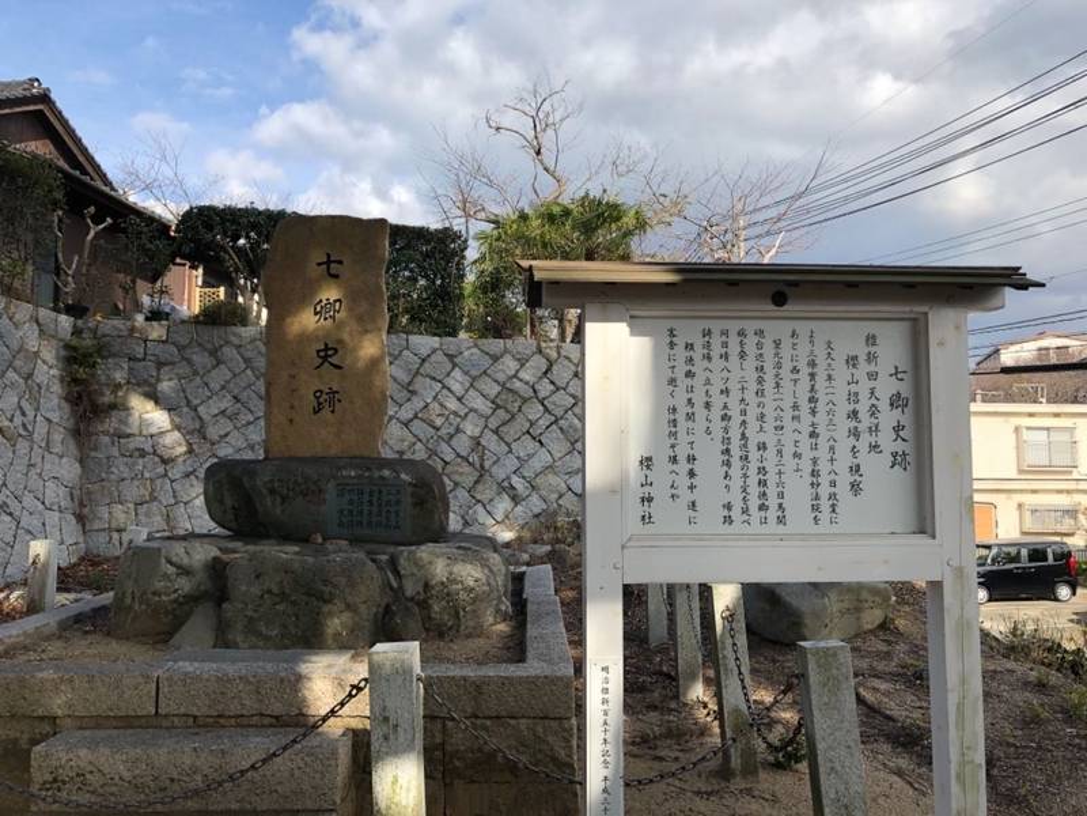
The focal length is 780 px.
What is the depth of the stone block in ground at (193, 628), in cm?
427.0
